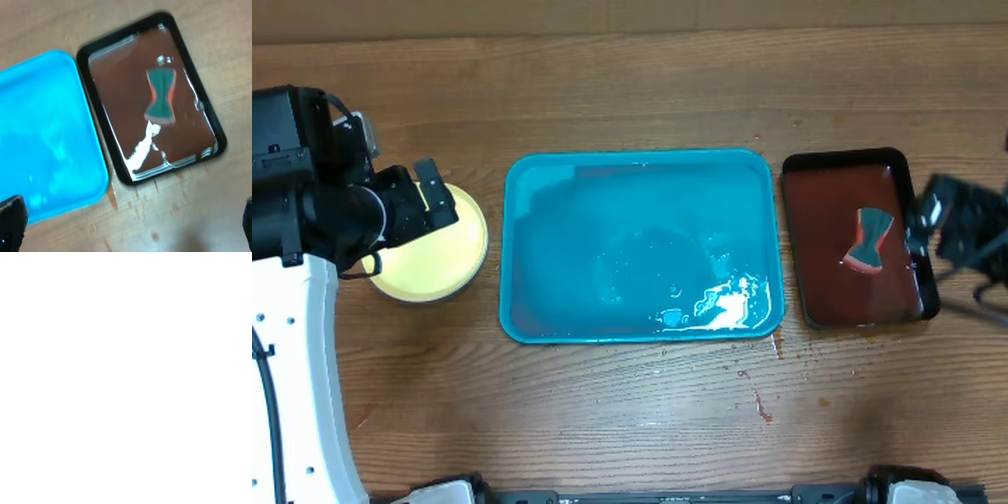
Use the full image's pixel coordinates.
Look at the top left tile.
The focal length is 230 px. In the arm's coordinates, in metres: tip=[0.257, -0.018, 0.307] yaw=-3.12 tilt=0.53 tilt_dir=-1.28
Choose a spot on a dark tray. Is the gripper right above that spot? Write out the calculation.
Dark tray: pixel (122, 91)
Spot straight below the gripper: (161, 158)
Error right in the image ~ -0.072 m
Error up in the image ~ 0.123 m
Image right, in the arm's axes = (cos(yaw), sin(yaw)) = (cos(-3.12), sin(-3.12)) = (-1.000, -0.022)
Image up, in the arm's axes = (-sin(yaw), cos(yaw)) = (0.022, -1.000)
Move = error right * image right + error up * image up = -0.072 * (-1.000, -0.022) + 0.123 * (0.022, -1.000) = (0.075, -0.121) m
Target = tip + move = (0.257, -0.018) + (0.075, -0.121) = (0.332, -0.139) m
Distance to move = sqrt(0.075**2 + (-0.121)**2) = 0.142 m
Lined up (within 0.02 m)? 0.142 >= 0.02, so no
